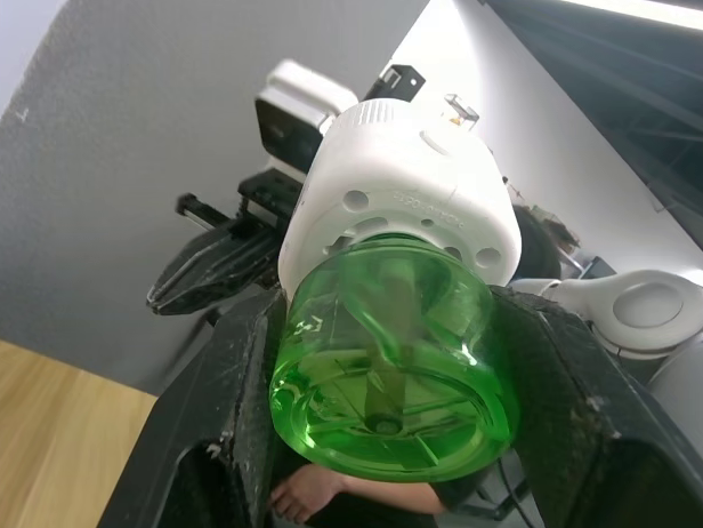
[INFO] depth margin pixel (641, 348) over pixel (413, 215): 0.162 m
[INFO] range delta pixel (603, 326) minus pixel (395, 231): 0.178 m
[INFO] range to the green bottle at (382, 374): 0.074 m
